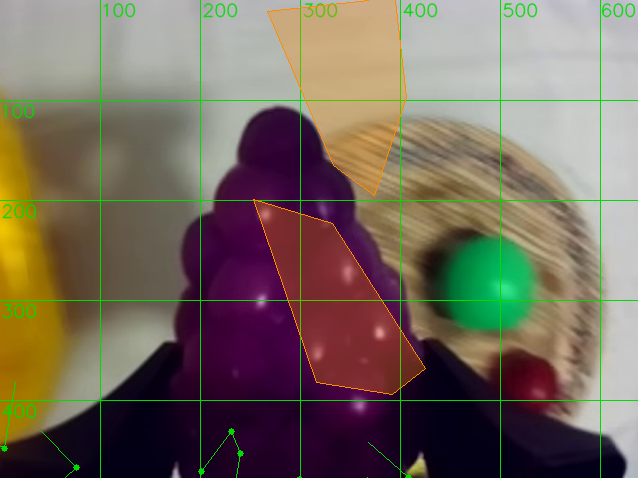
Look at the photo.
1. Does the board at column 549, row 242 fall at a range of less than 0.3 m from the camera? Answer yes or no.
No.
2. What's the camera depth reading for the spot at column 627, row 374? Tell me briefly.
Roughly 0.41 m from the viewpoint.
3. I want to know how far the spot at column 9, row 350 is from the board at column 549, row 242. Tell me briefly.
It comes to 0.43 m.
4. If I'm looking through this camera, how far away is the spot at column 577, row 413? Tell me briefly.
0.39 m.
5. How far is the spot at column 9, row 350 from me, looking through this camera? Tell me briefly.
0.30 m from the camera.
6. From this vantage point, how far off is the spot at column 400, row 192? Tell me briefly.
Looks like 0.35 m.
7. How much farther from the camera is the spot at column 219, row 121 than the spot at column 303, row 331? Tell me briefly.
Roughly 0.24 m farther from the camera.
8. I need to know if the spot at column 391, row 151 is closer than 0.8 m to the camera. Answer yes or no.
Yes.
